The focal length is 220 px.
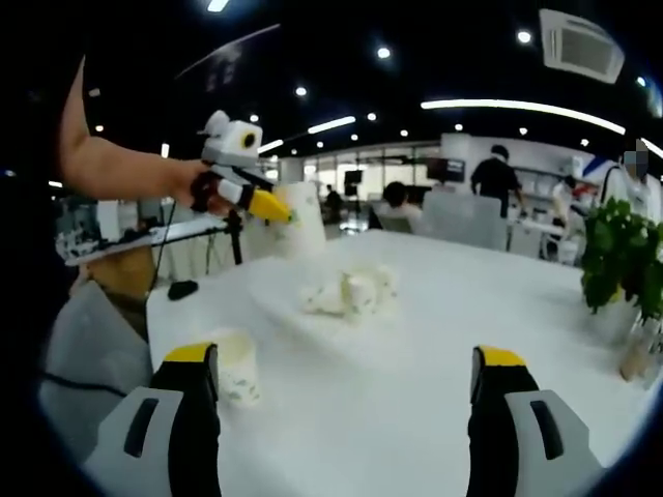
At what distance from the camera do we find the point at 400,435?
0.170 meters

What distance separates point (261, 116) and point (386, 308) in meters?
4.808

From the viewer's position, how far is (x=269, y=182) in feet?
0.927

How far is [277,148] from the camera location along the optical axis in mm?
5708

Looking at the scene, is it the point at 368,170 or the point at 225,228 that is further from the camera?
the point at 368,170

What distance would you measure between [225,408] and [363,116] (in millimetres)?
5006

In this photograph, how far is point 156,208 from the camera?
4.285 meters

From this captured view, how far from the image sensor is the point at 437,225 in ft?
3.624

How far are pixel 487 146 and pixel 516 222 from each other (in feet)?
9.119

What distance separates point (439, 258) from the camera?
777mm

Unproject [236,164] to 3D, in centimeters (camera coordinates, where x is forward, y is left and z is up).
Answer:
(25.8, 14.4, 12.0)

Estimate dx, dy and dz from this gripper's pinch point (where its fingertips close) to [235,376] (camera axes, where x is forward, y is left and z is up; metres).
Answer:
(0.047, 0.117, -0.069)

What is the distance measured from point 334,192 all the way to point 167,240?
5265 millimetres

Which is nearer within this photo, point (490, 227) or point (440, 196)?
point (490, 227)

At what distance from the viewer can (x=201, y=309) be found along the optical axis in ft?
1.376

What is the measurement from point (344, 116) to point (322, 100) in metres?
0.856

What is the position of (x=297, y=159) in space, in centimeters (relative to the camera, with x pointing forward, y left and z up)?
(571.4, 124.5, 258.6)

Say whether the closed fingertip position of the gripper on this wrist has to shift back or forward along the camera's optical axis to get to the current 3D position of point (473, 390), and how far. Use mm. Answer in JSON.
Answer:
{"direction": "back", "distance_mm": 57}

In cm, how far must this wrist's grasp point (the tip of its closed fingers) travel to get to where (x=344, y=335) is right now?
25.0

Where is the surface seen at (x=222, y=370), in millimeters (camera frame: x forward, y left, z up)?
(166, 115, -114)

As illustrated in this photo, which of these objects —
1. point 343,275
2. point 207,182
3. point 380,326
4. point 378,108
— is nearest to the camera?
point 207,182

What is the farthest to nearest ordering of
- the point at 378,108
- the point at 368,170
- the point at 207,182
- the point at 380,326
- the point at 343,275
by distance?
the point at 368,170 > the point at 378,108 > the point at 343,275 > the point at 380,326 > the point at 207,182

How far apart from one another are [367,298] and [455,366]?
0.189 metres

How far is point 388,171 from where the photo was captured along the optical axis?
5.492 m

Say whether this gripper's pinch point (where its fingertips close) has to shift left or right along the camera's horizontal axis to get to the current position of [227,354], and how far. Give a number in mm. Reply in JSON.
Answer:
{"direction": "left", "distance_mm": 135}

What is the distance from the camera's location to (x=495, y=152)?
1.880m

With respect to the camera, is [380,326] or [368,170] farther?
[368,170]
